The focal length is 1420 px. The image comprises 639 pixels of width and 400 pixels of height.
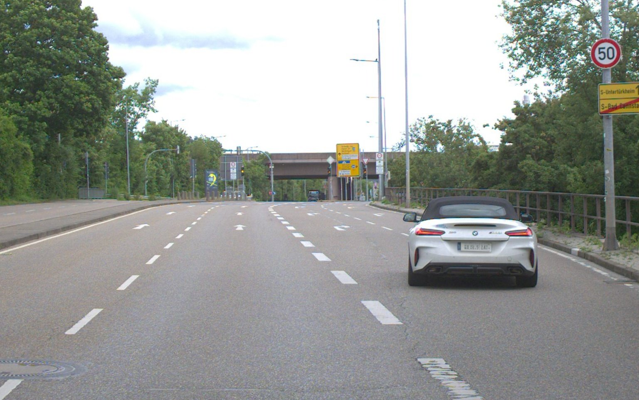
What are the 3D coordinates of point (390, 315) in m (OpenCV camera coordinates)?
(0.82, 1.32, 16.38)

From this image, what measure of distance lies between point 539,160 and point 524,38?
13331 mm

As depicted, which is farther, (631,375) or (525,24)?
(525,24)

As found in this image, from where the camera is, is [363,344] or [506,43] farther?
[506,43]

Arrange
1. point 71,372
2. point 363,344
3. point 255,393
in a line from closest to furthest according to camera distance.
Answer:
point 255,393
point 71,372
point 363,344

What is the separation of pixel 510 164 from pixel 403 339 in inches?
1639

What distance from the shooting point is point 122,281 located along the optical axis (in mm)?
21279

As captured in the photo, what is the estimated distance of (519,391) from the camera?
34.1ft

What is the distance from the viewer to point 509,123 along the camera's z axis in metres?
54.4

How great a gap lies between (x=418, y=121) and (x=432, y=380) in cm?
6304

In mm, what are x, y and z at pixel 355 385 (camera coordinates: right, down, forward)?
(270, 1377, 10635)

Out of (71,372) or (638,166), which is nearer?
(71,372)

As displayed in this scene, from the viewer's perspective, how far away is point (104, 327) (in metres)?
14.7

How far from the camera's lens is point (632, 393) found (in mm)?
10409

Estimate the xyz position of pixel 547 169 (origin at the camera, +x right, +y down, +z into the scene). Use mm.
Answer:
(8428, -1134, 52567)

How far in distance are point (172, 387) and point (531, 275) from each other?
9.83m

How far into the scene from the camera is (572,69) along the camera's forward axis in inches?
1534

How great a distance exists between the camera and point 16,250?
2928cm

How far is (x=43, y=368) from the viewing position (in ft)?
37.5

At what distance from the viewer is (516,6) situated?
1550 inches

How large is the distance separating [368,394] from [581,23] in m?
30.5

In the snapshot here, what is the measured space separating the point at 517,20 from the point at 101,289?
73.4 feet

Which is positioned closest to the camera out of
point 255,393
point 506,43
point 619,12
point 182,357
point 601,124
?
point 255,393
